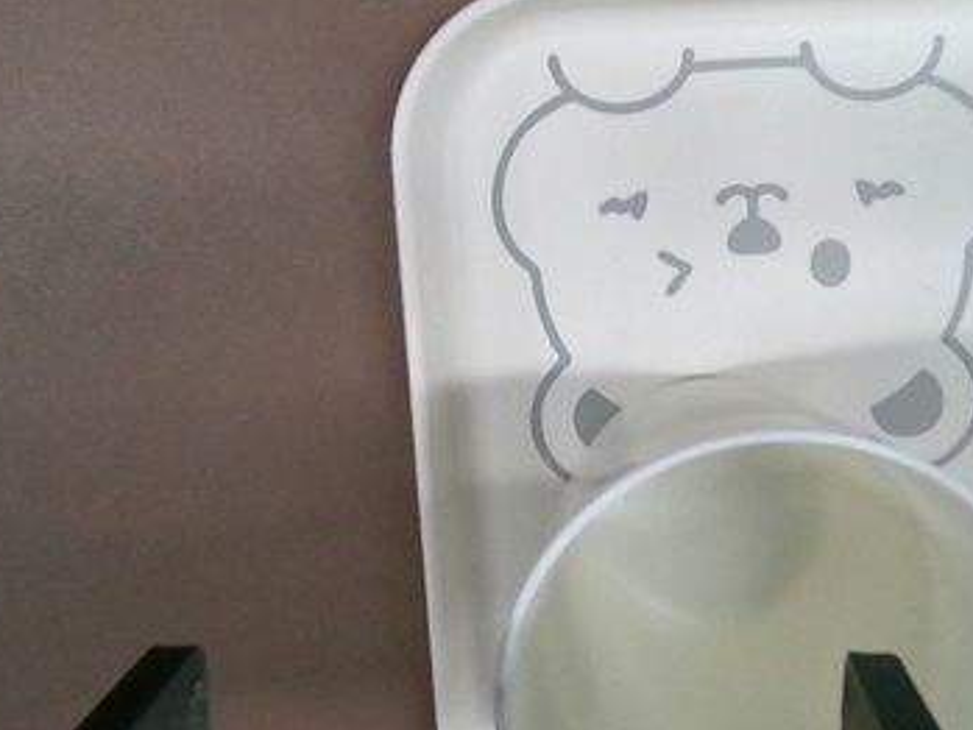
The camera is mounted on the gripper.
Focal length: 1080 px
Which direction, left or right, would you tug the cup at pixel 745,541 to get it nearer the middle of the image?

Left

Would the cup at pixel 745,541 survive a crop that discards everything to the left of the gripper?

Yes

